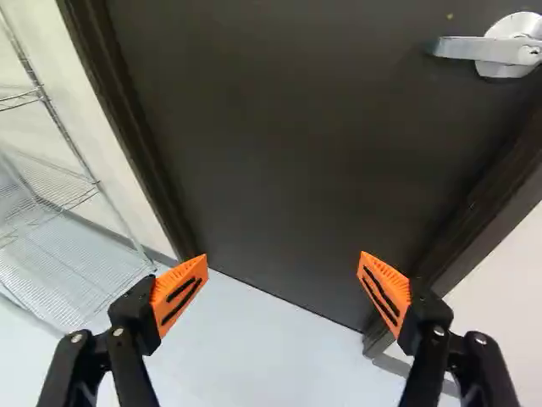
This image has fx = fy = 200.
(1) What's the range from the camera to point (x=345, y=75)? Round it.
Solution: 14 inches.
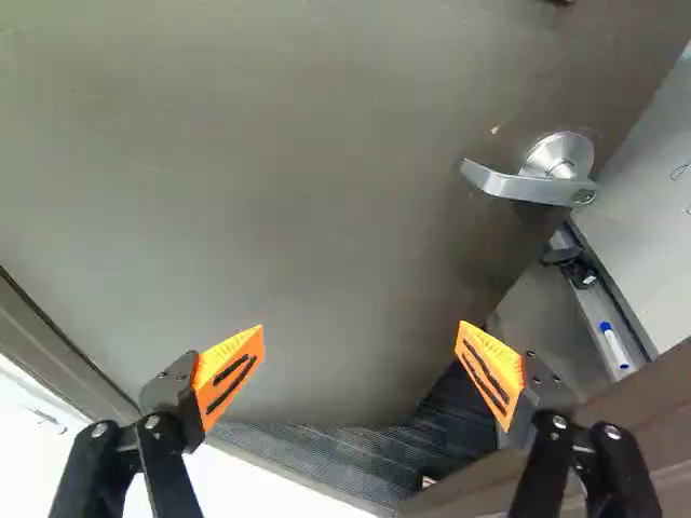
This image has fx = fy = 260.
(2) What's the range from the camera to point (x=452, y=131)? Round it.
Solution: 11 inches.
